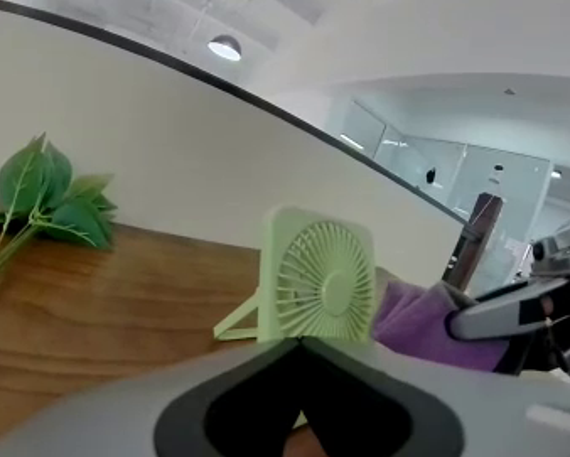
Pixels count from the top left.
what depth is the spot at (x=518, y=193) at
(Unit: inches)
95.7in

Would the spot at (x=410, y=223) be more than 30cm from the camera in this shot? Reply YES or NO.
YES

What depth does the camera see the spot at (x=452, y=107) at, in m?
3.101m

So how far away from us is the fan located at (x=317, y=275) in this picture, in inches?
7.4in

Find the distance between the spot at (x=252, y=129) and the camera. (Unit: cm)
42.1cm

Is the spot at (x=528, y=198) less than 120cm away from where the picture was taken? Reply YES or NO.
NO

